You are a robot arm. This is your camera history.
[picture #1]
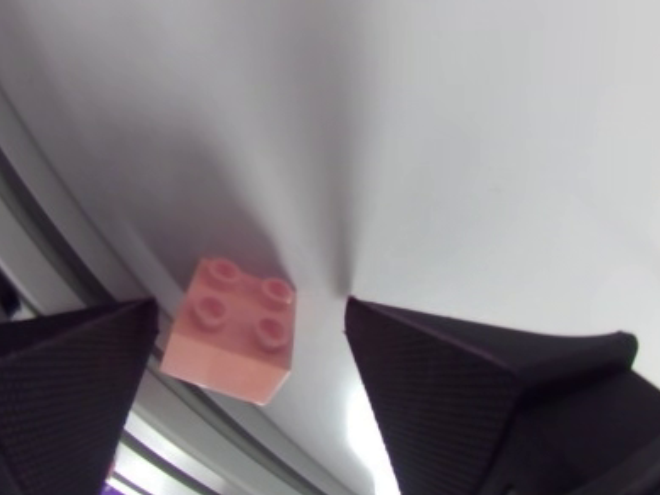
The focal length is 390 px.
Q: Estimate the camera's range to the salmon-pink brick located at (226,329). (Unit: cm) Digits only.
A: 9.2
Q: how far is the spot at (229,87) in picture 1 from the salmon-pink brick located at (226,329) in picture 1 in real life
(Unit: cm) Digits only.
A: 6.0
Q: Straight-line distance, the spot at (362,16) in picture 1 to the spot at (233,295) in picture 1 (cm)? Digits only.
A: 7.7
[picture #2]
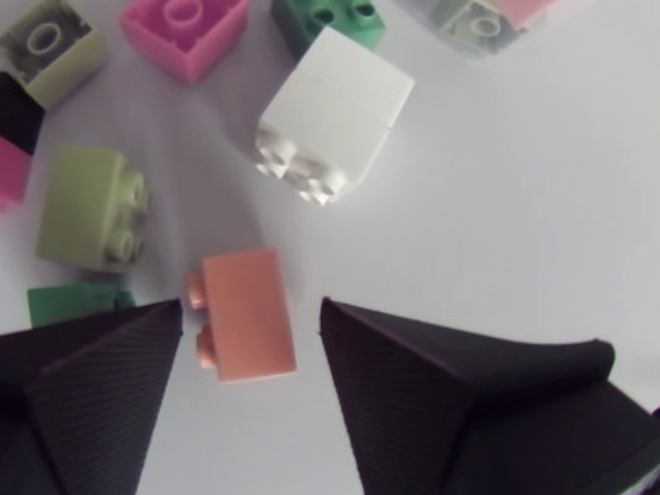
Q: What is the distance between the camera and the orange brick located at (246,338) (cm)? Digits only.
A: 9.2
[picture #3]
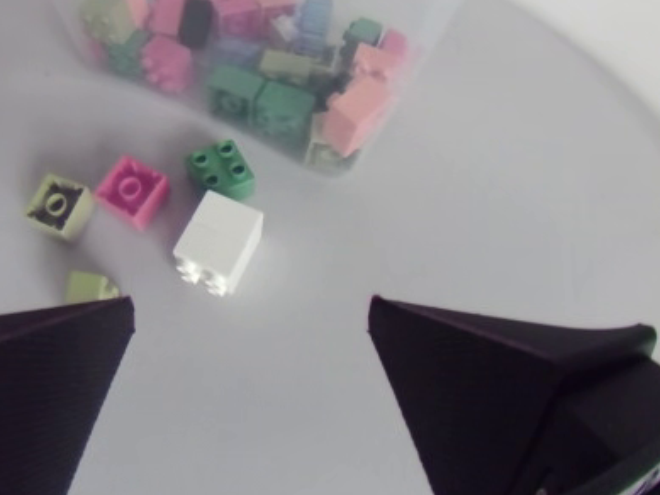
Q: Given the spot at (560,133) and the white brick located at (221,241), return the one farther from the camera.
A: spot at (560,133)
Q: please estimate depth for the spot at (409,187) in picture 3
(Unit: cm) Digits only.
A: 25.1
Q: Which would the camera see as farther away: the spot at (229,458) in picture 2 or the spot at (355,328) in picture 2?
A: spot at (229,458) in picture 2
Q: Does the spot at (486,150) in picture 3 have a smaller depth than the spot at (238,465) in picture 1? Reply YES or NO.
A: NO.
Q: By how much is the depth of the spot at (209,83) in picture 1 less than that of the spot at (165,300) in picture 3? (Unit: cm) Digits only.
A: 11.0
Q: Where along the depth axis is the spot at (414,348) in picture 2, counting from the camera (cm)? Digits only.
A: 6.9
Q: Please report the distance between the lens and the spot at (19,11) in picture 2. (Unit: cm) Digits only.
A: 10.2
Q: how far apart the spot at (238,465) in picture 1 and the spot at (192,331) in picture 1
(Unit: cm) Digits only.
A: 7.1
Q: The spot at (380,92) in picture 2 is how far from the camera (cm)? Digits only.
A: 10.4
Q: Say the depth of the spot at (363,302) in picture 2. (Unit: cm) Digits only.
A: 12.9
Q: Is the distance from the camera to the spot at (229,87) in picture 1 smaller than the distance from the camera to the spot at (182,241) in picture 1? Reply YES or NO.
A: YES.
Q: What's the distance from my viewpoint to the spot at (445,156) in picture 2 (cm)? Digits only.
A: 14.2
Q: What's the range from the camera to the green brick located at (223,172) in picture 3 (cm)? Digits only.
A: 20.7
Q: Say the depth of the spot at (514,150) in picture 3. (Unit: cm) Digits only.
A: 28.9
